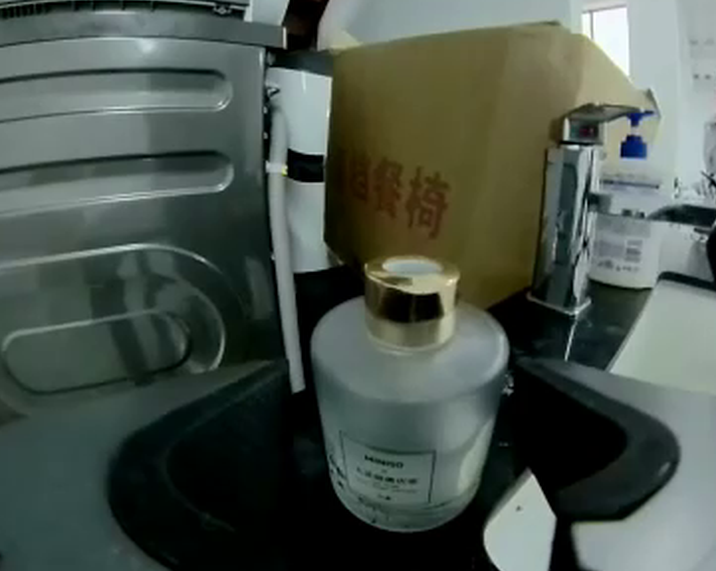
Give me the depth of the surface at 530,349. 7.9 in
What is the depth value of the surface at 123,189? 10.9 in
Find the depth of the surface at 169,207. 12.2 in
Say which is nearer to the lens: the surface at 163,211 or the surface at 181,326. the surface at 163,211
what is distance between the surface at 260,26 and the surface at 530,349 17.2 in
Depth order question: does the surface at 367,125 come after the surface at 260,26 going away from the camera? yes
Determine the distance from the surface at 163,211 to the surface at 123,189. 2.0 in
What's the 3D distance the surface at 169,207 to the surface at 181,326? 5.9 in
